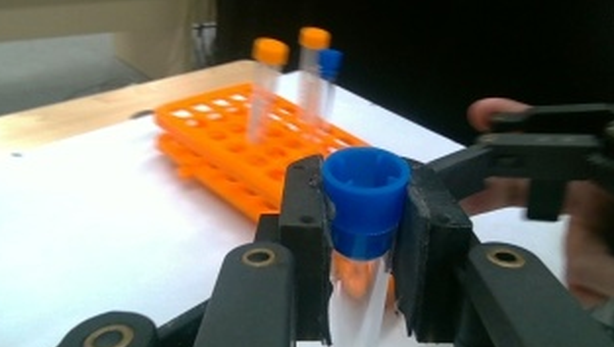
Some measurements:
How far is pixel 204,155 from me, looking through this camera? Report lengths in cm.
34 cm
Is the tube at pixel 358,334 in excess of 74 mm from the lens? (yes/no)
yes
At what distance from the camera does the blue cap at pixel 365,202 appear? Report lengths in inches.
4 in
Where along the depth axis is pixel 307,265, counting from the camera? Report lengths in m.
0.08 m
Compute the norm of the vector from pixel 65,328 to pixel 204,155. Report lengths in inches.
6 in
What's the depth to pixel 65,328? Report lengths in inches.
9 in
